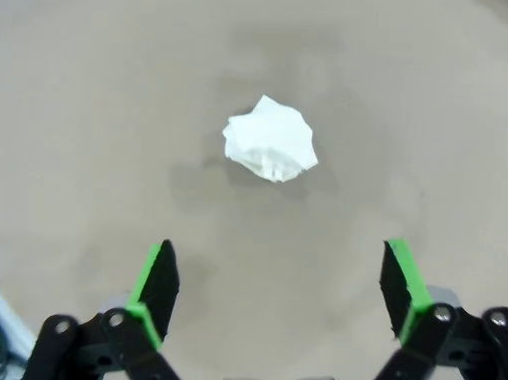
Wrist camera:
I'd like to know the width of the paper at (x=270, y=138).
Options: 0.027 m | 0.049 m
0.049 m
What's the z-distance of the paper at (x=270, y=138) from the camera?
Options: 0.117 m | 0.228 m | 0.060 m | 0.445 m
0.228 m
